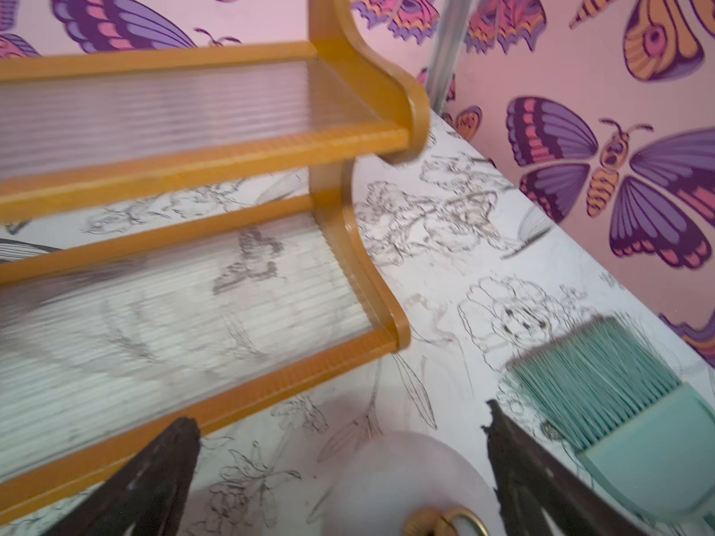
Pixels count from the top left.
**Question:** Pixel (462, 211) or pixel (662, 378), which one's closer?
**Answer:** pixel (662, 378)

**Question:** is pixel (539, 378) behind pixel (155, 421) depth-wise
**Answer:** Yes.

**Question:** does pixel (249, 162) exceed 21 centimeters in distance from the camera
**Answer:** No.

